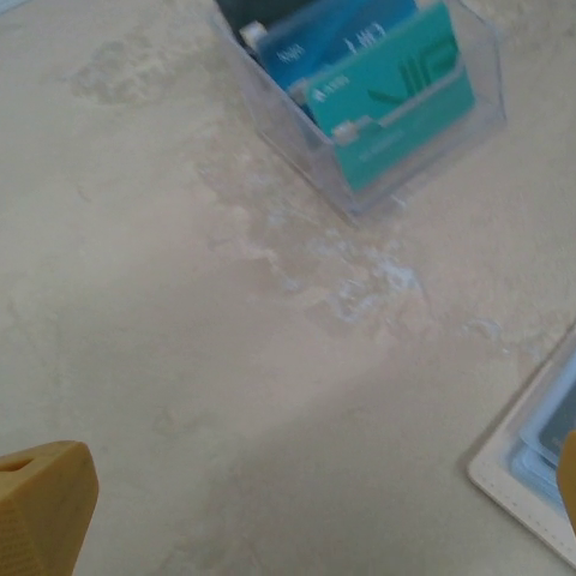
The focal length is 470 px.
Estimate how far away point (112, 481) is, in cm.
19.6
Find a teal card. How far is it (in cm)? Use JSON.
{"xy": [385, 101], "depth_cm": 22.8}
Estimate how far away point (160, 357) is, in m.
0.22
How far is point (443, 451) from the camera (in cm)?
18.2
